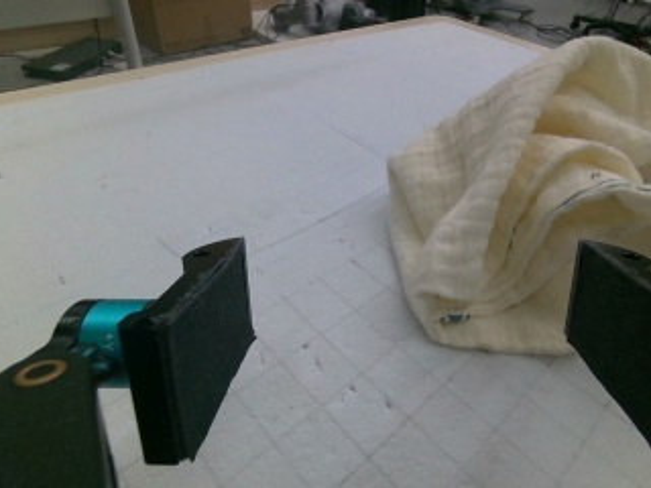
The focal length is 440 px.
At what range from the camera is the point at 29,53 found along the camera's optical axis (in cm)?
202.7

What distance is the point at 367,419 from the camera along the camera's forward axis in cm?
14.8

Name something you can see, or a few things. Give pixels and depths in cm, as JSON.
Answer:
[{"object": "cloth", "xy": [568, 171], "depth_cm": 16.0}]

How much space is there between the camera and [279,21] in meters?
2.393

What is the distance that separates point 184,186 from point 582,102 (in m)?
0.205

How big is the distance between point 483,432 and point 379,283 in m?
0.076

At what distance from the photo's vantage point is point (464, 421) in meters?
0.148

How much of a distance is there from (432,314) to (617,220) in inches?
3.09

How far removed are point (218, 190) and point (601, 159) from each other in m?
0.187

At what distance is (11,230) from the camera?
8.58 inches

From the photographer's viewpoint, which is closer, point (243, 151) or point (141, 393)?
point (141, 393)

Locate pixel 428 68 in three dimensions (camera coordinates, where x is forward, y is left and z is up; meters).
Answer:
(0.428, -0.102, 0.175)

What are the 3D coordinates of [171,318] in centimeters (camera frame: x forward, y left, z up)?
(6.7, 2.2, -1.1)

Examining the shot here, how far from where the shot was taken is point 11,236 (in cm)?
21.4

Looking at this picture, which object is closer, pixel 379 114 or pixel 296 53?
pixel 379 114

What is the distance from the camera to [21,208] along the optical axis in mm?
232

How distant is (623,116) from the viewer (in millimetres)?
189

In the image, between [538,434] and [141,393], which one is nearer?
[141,393]
